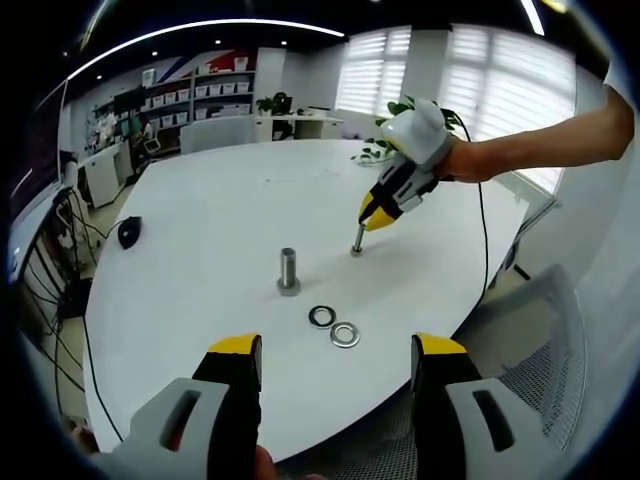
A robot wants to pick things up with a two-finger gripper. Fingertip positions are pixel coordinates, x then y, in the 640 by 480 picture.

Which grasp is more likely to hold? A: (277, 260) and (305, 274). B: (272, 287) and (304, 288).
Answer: A

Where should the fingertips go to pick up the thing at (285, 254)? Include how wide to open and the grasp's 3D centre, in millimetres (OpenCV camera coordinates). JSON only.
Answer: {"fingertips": [[273, 270], [303, 270]], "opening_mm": 39, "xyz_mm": [-55, 34, 271]}

